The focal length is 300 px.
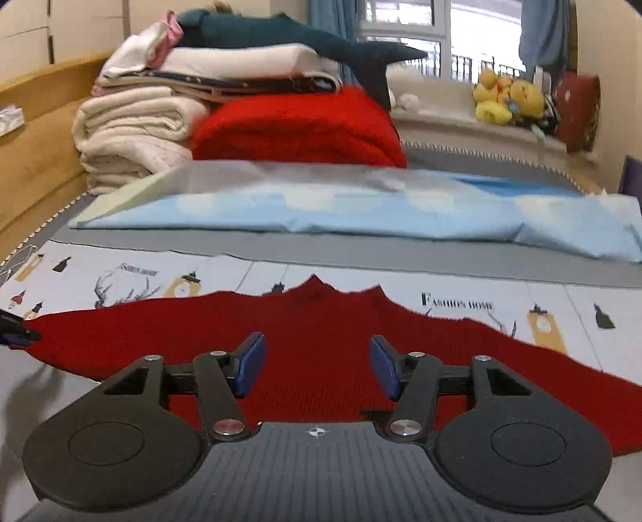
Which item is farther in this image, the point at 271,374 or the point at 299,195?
the point at 299,195

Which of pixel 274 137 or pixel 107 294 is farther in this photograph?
pixel 274 137

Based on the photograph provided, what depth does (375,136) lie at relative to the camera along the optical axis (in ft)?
2.060

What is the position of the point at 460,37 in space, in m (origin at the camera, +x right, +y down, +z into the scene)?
(0.883, -1.434, 1.288)

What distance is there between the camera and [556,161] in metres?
0.887

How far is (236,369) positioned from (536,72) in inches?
69.55

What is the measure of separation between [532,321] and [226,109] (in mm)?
809

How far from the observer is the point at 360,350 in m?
0.349

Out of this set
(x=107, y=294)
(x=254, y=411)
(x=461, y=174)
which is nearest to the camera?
(x=254, y=411)

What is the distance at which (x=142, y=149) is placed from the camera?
705 millimetres

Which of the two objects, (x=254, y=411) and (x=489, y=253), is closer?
(x=254, y=411)

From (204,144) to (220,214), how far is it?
20.5cm

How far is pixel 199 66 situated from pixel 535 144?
1218mm

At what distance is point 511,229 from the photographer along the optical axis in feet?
1.714

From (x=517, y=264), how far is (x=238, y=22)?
991 mm

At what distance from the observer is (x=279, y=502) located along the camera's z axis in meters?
0.037

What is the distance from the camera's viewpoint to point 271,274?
0.497 m

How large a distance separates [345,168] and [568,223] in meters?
0.571

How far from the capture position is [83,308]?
17.22 inches

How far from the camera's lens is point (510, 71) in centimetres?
127.4

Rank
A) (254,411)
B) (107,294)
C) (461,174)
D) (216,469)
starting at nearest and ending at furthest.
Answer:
(216,469) → (254,411) → (107,294) → (461,174)

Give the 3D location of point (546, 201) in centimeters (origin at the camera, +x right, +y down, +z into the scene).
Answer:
(59.1, -17.8, 59.9)

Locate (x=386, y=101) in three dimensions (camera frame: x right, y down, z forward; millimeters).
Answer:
(194, -476, 743)
